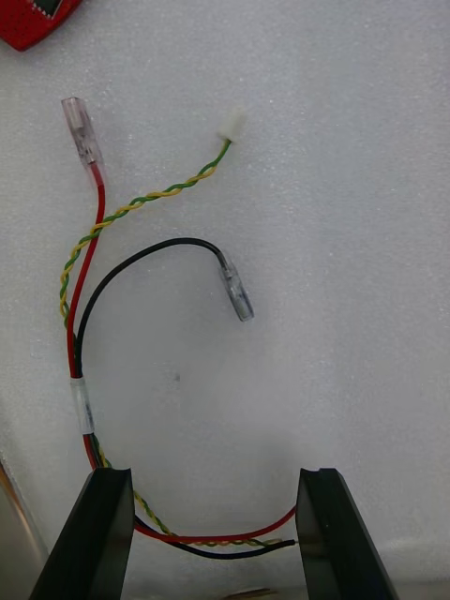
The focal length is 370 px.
1. checking depth order, the spot at (155, 322) or the spot at (379, 537) nearer the camera?
A) the spot at (379, 537) B) the spot at (155, 322)
B
2. Quick check: how far is the spot at (58, 201) from the spot at (402, 394)?
A) 8 centimetres B) 13 centimetres C) 23 centimetres
B
3. Estimate the distance that separates the spot at (155, 322) and the spot at (228, 202).
A) 8 centimetres B) 5 centimetres
B
4. Where along the depth axis is the spot at (228, 202), counting from the camera?
A) 50 centimetres B) 18 centimetres C) 30 centimetres D) 11 centimetres
D
5. distance camera the spot at (321, 142)
A) 11 centimetres B) 5 centimetres
A
